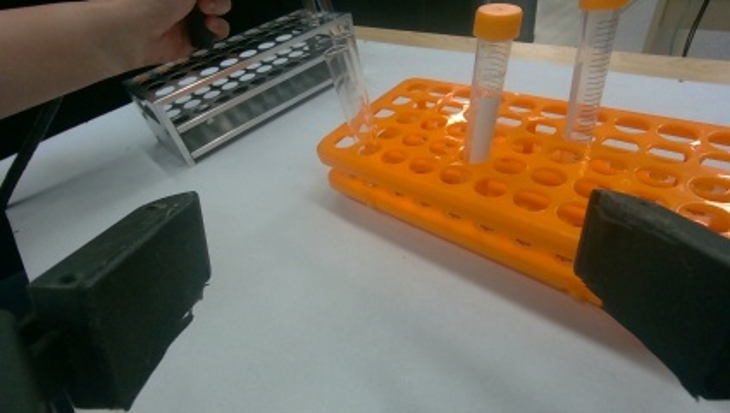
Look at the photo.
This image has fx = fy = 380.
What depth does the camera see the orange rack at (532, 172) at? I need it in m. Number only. 0.208
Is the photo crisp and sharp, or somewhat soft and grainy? The photo looks somewhat soft and grainy.
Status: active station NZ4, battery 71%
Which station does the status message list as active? Station NZ4
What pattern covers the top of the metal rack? Its top is covered with rows of round holes.
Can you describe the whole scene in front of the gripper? Two dark gripper jaws reach over a pale tabletop toward an orange rack holding a few clear tubes, two of them with orange caps. A metal rack stands behind on the left, and a person's hand is reaching in above it.
